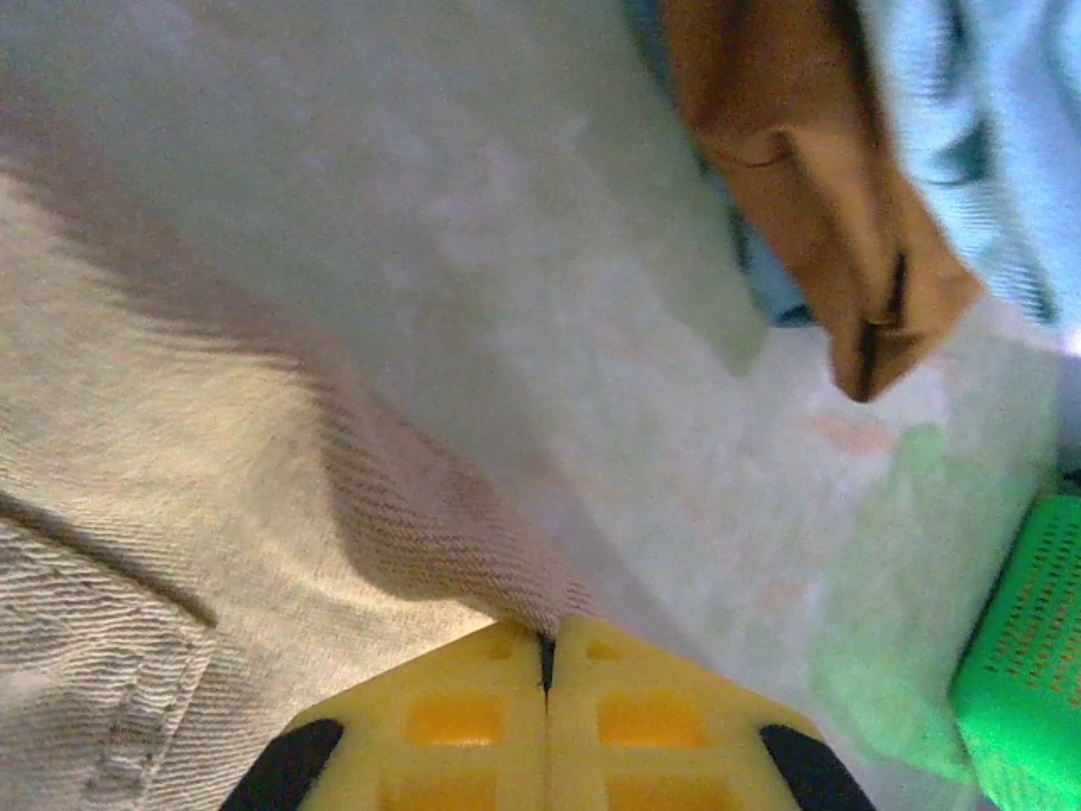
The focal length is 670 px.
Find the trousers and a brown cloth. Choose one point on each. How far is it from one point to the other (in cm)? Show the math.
Trousers: at (205, 507), depth ≈ 11.8 cm
Brown cloth: at (811, 171), depth ≈ 13.8 cm
Offset in the image plane ≈ 13.4 cm
Depth offset = 13.8 - 11.8 = 2.0 cm
Distance = sqrt(offset in the image plane^2 + depth offset^2) = sqrt(13.4^2 + 2.0^2) = 13.5 cm
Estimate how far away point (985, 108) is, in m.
0.118
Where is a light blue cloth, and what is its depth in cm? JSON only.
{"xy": [972, 119], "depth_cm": 12.0}
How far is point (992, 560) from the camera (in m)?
0.487
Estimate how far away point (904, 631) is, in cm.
38.3
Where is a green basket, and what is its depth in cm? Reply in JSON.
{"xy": [1029, 658], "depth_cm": 45.6}
